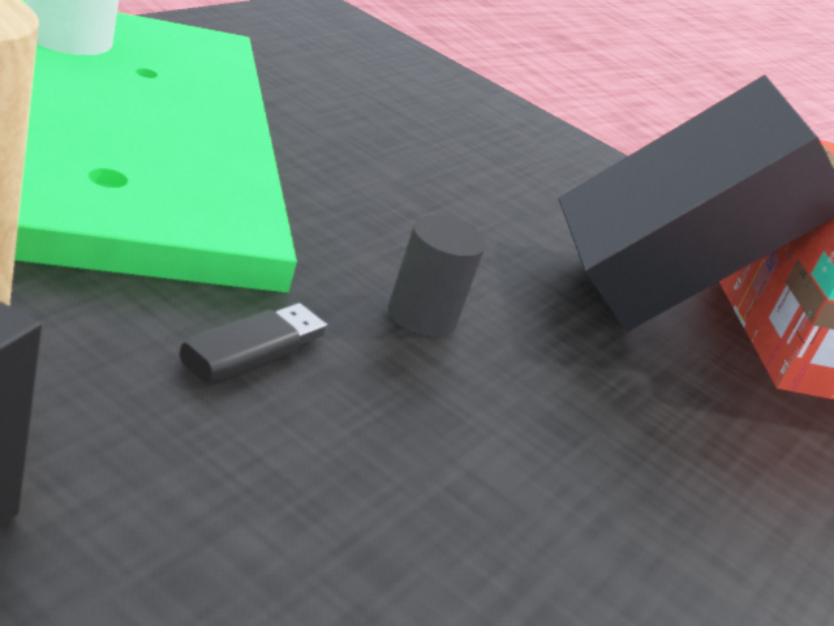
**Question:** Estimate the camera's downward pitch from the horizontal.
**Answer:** 32°

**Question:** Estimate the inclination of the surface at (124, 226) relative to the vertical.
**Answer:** 90°

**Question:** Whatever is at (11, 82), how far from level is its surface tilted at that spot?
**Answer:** 90°

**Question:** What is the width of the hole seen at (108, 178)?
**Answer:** 1.2 cm

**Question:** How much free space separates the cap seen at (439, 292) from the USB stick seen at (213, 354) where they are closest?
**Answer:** 3.0 cm

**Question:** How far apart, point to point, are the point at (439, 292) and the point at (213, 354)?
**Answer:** 7.7 cm

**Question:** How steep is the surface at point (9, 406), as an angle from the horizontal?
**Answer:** 90°

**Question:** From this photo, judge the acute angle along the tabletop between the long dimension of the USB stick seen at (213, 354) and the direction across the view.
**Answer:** 49°

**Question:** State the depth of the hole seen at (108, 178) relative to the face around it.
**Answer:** 0.5 cm

